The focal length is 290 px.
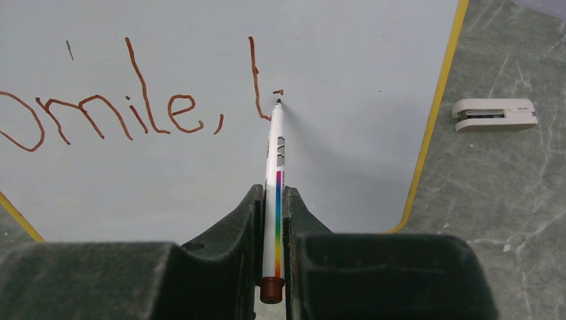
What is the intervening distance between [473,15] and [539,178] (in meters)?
0.262

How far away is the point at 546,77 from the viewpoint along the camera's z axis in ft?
1.389

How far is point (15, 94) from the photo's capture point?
7.11 inches

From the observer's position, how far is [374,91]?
0.688ft

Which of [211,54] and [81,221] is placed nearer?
[211,54]

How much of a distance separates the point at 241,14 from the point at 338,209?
0.190m

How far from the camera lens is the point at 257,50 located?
18.4cm

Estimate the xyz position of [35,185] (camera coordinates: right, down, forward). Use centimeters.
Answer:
(-19.5, 2.1, 22.1)

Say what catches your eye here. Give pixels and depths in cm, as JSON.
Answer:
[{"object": "white marker", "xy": [275, 150], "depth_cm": 16.1}]

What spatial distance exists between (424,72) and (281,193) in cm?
14.5

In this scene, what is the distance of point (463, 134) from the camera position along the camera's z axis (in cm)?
38.9

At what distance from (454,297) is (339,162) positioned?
21.8 centimetres

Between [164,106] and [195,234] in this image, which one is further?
[195,234]

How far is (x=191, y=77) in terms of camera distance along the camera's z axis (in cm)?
18.9

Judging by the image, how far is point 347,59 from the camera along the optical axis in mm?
193

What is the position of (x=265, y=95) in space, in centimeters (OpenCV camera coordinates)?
(-1.6, -4.4, 20.2)

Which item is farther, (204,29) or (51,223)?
(51,223)

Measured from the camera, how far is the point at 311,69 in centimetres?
19.5
